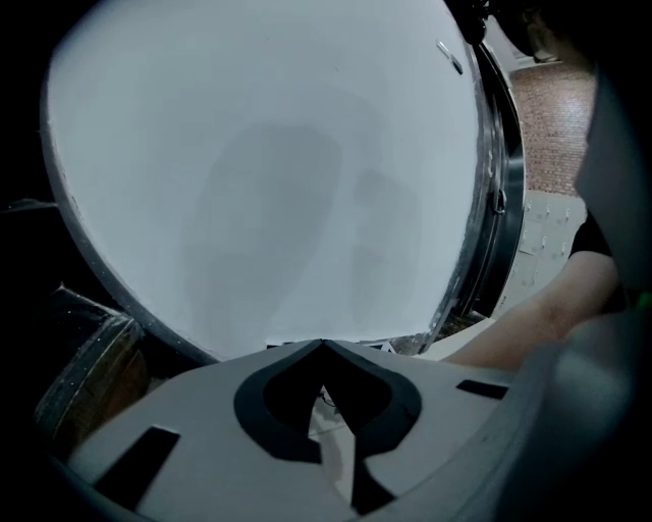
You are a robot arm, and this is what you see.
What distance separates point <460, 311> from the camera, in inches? I'd say 37.7 inches.
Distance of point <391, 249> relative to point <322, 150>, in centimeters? roughly 25.1 centimeters
